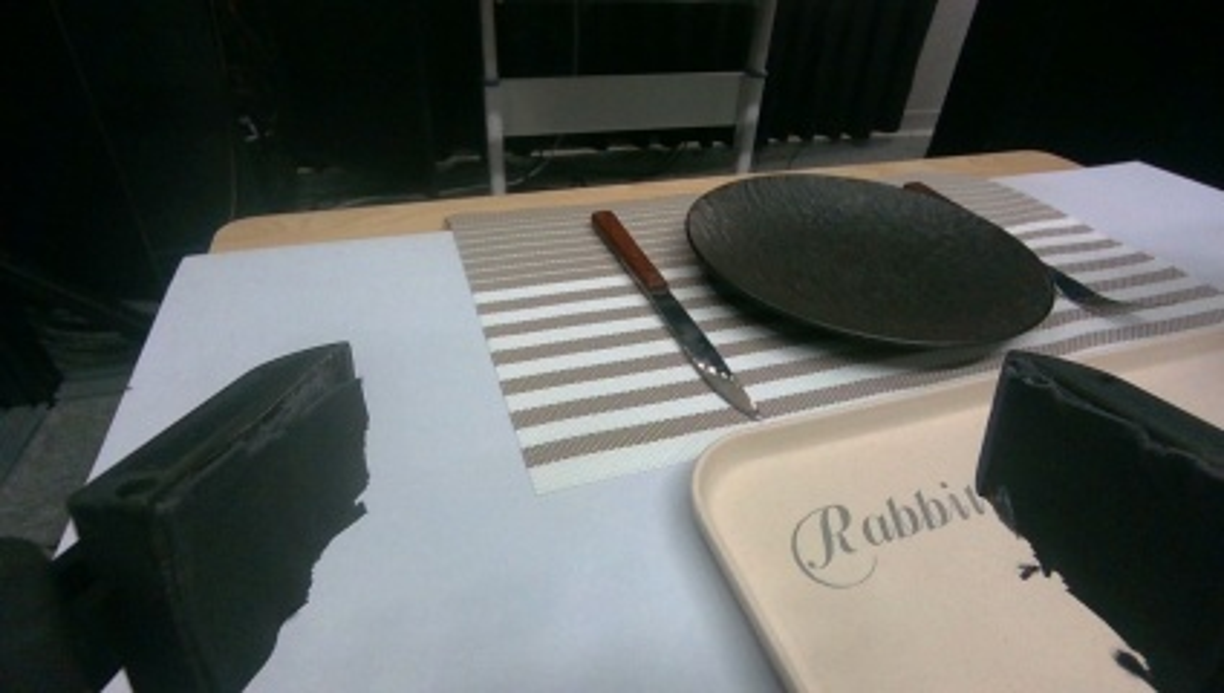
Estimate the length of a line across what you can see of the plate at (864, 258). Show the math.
Real span ≈ 20.2 cm
Edge pixels: (688, 215), (1049, 305)
Apparent span = √((1049 − 688)² + (305 − 215)²) = 372 px
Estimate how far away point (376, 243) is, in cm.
39.5
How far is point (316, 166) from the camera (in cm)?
180.6
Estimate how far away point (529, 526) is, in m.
0.227
